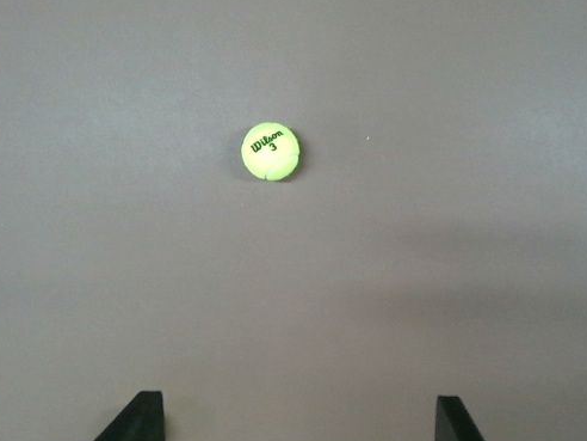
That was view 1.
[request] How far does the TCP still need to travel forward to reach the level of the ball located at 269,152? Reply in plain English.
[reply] The forward offset of the ball located at 269,152 from the gripper's fingertips along the gripper's axis is 38.3 cm.
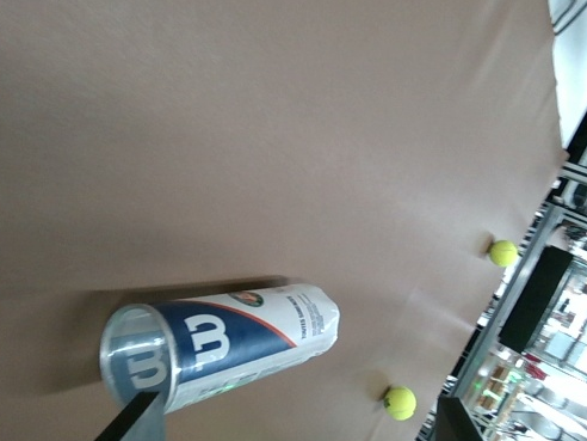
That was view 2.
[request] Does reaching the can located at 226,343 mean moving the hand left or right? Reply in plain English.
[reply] To line up with the can located at 226,343, the gripper must shift left.
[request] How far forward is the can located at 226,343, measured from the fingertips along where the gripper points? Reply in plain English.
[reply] Along the gripper's pointing direction, the can located at 226,343 lies ahead of the fingertips by 15.3 cm.
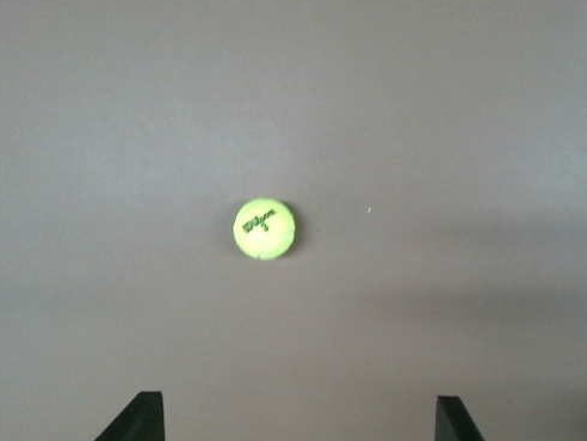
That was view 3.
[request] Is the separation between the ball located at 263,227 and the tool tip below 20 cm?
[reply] nope
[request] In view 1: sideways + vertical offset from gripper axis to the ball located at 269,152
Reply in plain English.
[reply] To line the gripper up with the ball located at 269,152, it should move 6.0 cm left and 13.8 cm up.
